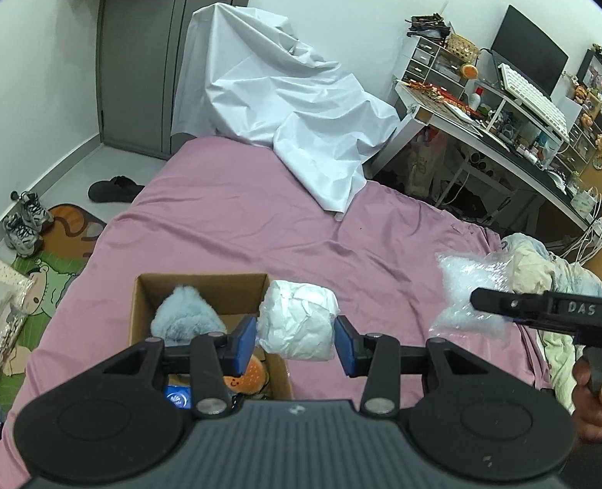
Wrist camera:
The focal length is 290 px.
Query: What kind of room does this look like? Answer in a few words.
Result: A bedroom
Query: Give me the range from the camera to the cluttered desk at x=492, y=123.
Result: 0.744 m.
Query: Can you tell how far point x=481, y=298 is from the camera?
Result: 0.190 m.
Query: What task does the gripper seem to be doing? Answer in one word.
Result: Packing
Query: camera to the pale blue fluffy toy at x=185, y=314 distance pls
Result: 0.281 m.
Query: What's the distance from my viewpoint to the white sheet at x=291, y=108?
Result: 0.766 m.
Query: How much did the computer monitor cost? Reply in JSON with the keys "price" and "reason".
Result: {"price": null, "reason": "The photo doesn't show what the monitor cost, so I can't tell."}
